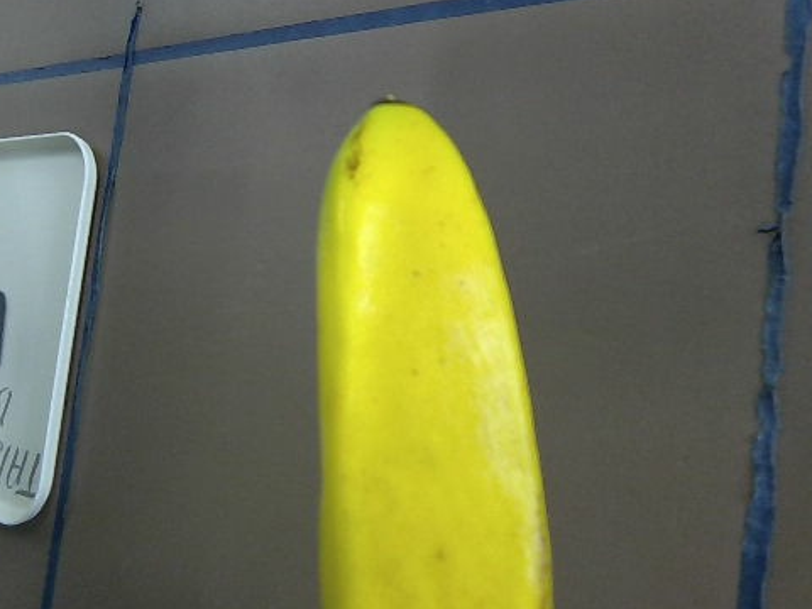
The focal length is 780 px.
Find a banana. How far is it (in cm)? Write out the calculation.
Position in the image: (437, 550)
Edge pixels: (320, 400), (528, 396)
Span in pixels = sqrt((528 - 320)^2 + (400 - 396)^2) = 208 px
True span ≈ 3.2 cm
Depth = focal length * true span / span in pixels = 780 * 3.2 / 208 = 12.0 cm
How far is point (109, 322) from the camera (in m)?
0.509
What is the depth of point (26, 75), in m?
0.602
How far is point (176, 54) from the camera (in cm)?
50.9
